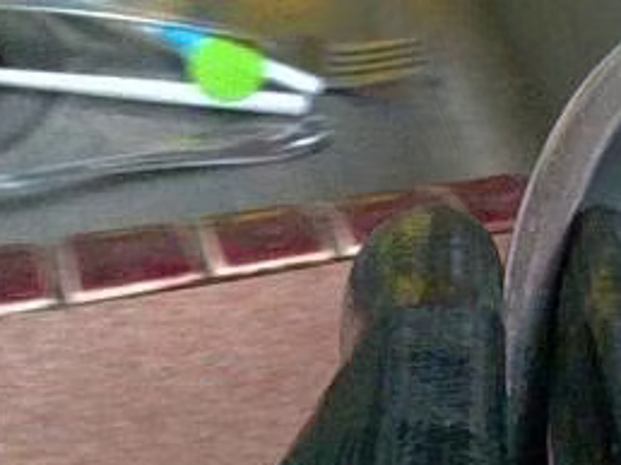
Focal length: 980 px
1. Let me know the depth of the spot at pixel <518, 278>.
Its depth is about 9.1 centimetres.
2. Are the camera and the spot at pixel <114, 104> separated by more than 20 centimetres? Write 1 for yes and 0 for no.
1
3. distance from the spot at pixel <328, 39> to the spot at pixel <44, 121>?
10.5 centimetres
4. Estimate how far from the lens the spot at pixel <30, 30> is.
Approximately 34.1 centimetres.
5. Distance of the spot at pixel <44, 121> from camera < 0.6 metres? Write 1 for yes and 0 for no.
1
